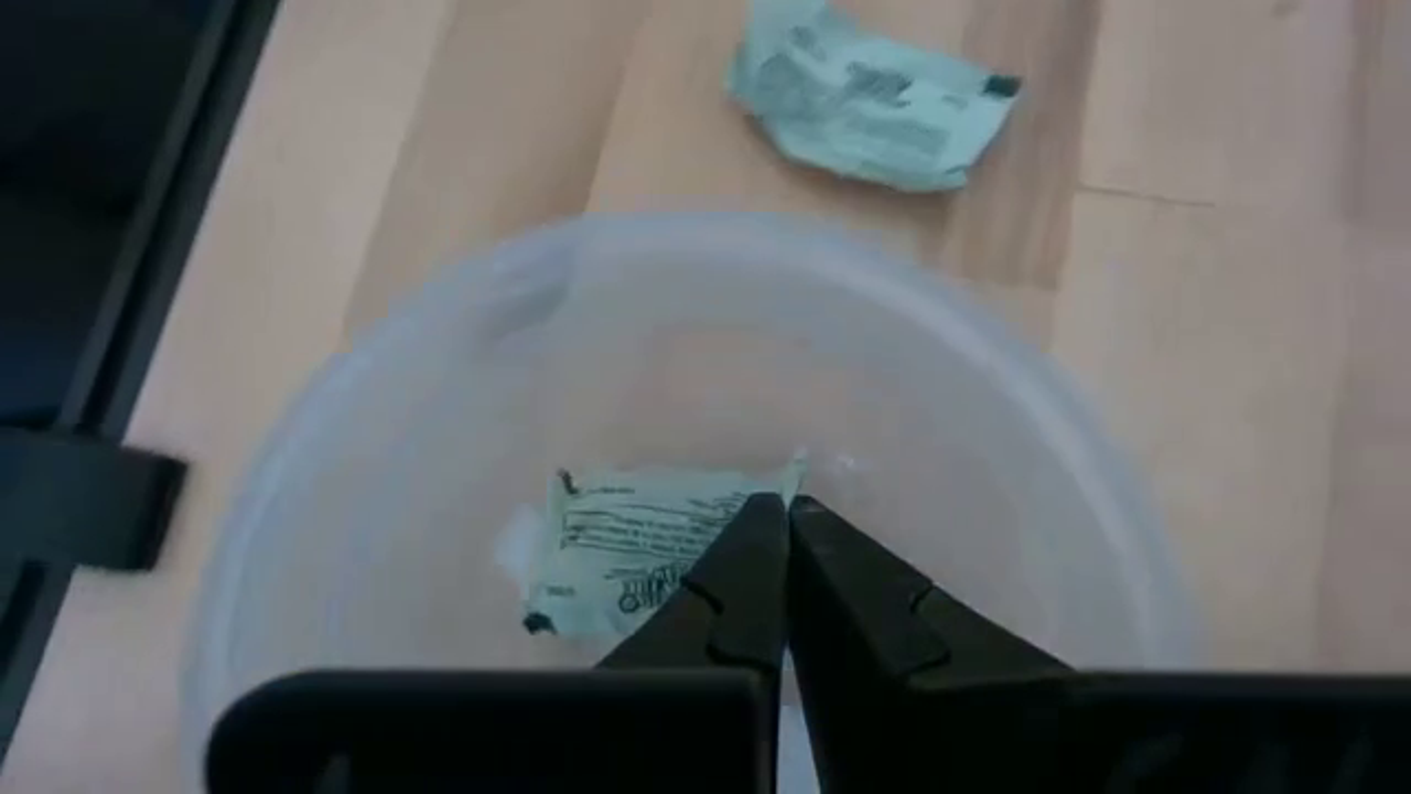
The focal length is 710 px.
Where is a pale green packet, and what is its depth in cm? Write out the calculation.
Pixel: (874, 109)
Opposite edges: (736, 51), (982, 149)
Size in the image = sqrt((982 - 736)^2 + (149 - 51)^2) = 265 px
Real size ≈ 5.5 cm
Depth = focal length * real size / size in the image = 710 * 5.5 / 265 = 14.7 cm
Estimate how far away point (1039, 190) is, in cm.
13.5
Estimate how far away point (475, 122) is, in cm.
15.8
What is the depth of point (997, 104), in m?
0.135
